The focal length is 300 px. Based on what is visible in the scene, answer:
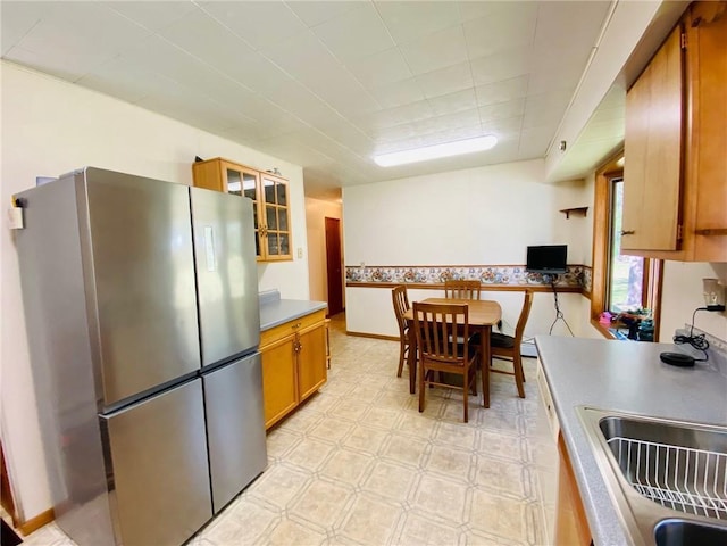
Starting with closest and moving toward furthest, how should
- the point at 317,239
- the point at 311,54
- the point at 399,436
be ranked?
the point at 311,54 → the point at 399,436 → the point at 317,239

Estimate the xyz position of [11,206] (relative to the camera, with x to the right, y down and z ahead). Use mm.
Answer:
(-1716, -324, 1464)

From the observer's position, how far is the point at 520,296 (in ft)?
12.2

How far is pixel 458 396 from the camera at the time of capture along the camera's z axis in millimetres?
2793

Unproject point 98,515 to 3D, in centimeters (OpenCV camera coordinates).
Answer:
(-116, 106, 131)

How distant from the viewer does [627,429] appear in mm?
938

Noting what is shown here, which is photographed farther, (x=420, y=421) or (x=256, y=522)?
(x=420, y=421)

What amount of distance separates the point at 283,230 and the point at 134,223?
1659 mm

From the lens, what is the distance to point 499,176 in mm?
3723

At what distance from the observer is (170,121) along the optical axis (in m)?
2.19

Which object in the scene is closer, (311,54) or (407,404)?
(311,54)

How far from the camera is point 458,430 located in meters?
2.28

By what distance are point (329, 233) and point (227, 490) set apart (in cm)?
515

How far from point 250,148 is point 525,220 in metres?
3.20

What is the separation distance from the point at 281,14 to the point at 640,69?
4.92ft

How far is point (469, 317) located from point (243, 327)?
6.27 ft

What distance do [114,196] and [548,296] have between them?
408 cm

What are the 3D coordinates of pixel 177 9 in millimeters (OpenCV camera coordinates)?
(-768, -1088, 1240)

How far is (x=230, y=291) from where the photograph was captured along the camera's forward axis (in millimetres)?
1658

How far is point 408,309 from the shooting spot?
10.5ft

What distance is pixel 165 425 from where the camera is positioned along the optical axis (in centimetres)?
137

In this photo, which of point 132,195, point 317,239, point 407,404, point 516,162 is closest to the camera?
point 132,195
